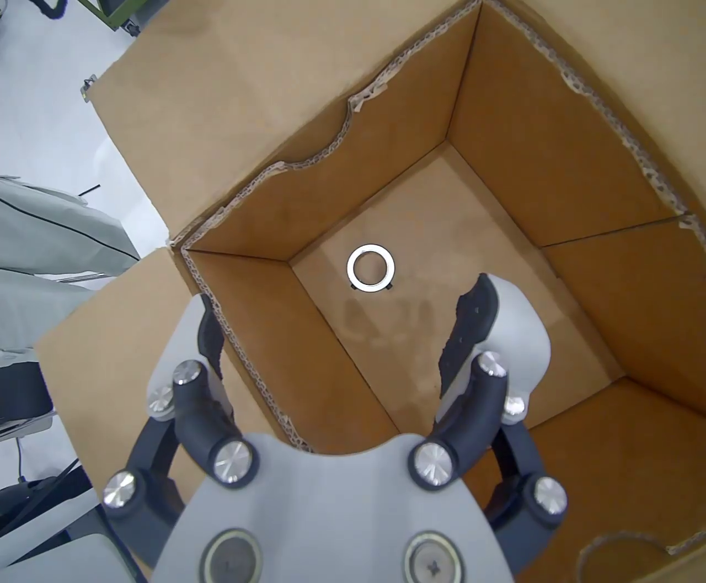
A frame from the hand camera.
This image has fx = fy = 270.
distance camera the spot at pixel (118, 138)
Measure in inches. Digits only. 6.2
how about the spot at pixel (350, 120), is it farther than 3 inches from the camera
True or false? true
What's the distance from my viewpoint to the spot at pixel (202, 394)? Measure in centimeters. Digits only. 7.3
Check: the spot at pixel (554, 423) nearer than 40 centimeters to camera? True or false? true
